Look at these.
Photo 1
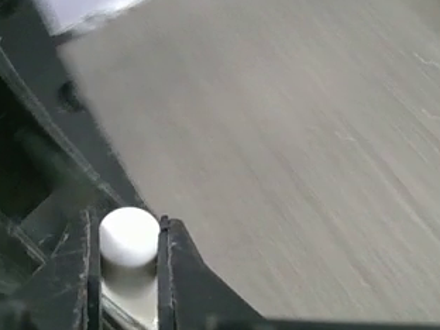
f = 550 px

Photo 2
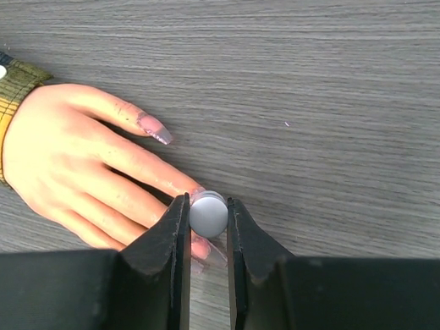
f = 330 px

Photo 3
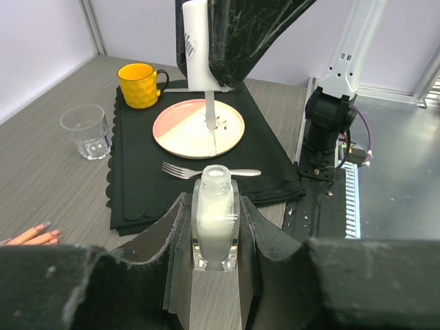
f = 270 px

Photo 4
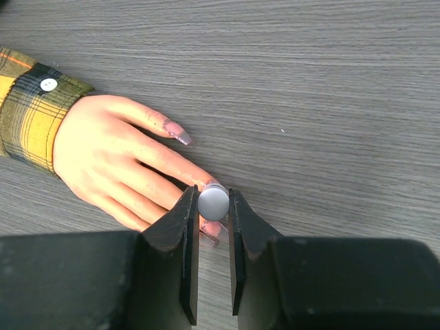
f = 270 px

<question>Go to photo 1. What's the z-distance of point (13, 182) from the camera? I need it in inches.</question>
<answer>7.0 inches or so.</answer>
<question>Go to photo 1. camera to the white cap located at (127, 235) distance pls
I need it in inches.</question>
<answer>The depth is 5.7 inches.</answer>
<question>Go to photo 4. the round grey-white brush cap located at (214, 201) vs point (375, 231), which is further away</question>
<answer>Point (375, 231) is farther.</answer>
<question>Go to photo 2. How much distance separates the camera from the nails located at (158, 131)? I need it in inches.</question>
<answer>About 7.5 inches from the camera.</answer>
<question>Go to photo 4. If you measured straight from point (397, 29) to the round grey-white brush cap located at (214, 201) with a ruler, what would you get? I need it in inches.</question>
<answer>My estimate is 6.7 inches.</answer>
